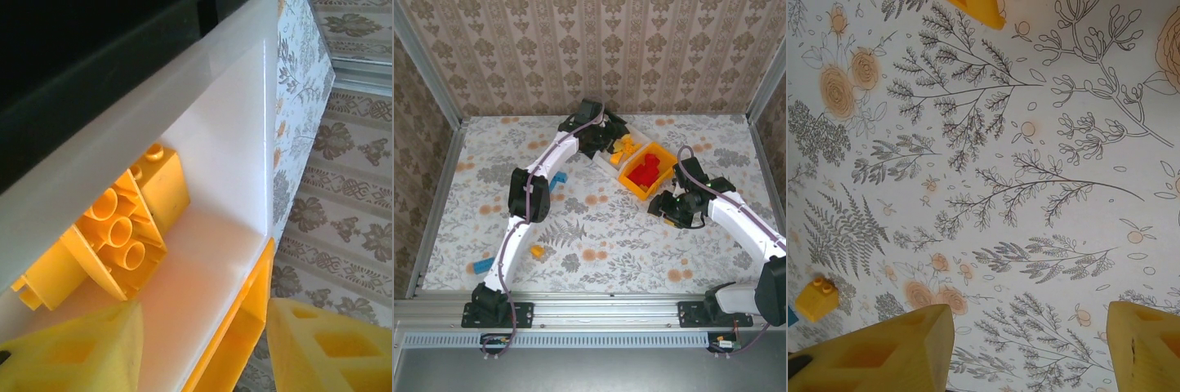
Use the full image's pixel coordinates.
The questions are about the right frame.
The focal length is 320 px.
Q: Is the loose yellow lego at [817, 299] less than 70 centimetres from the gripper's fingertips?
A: Yes.
